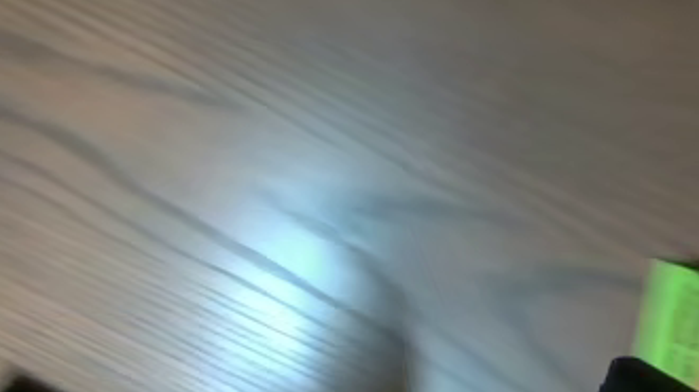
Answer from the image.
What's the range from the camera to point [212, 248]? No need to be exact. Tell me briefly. About 36 cm.
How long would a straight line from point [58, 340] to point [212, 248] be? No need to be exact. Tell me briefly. It's about 11 cm.
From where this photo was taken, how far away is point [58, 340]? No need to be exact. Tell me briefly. It's 39 cm away.
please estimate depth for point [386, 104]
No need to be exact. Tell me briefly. It's roughly 34 cm from the lens.
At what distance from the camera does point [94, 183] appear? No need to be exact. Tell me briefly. Close to 36 cm.
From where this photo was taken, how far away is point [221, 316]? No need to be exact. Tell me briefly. 37 cm.
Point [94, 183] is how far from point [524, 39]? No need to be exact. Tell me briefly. I'd say 23 cm.
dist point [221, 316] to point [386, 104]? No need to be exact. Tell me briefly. About 14 cm apart.
